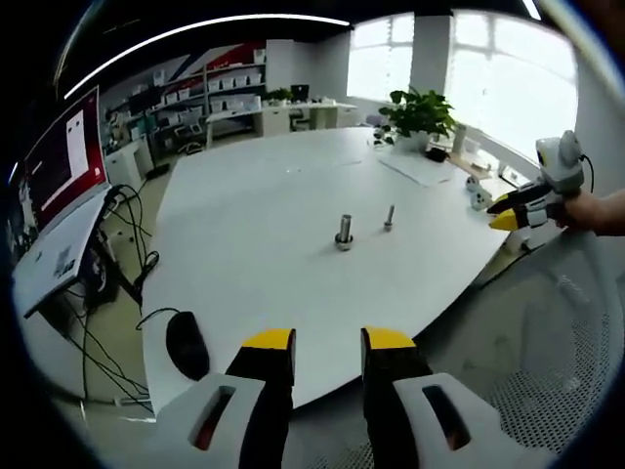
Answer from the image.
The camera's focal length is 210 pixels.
Pick the farther one: the thicker stud near (x=344, y=231) or the black mouse near (x=186, y=344).
Looks like the thicker stud.
which is nearer, the potted plant near (x=420, y=112) or the thinner stud near (x=389, y=217)
The nearer one is the thinner stud.
What is the distance between the camera and the white table near (x=254, y=244)? Roughly is fine.
Approximately 400 mm.
Going by depth from the camera, is the surface at (x=301, y=60) the nearer one relative to the surface at (x=423, y=185)? Reply YES or NO.
NO
Give me the depth of the surface at (x=228, y=221). Roughly is fine.
I'd say 458 mm.
Work out how far the surface at (x=456, y=239) is from the camera's viewpoint. Roughly is fine.
Maybe 432 mm.
depth from camera for the surface at (x=174, y=272)
Roughly is fine.
331 mm or so.
